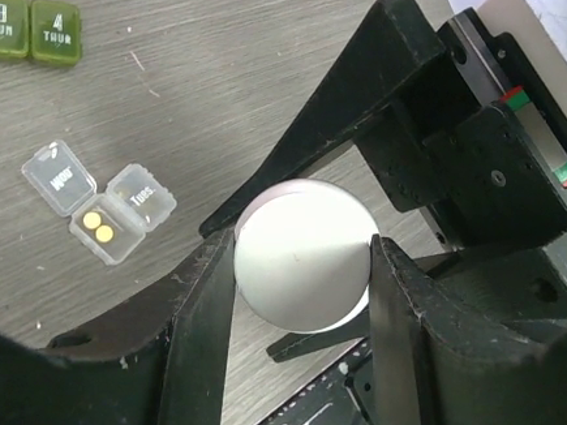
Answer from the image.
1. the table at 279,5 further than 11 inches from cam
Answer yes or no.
yes
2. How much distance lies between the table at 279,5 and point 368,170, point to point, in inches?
approximately 6.5 inches
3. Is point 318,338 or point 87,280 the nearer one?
point 318,338
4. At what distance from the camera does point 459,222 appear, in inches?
approximately 8.0 inches
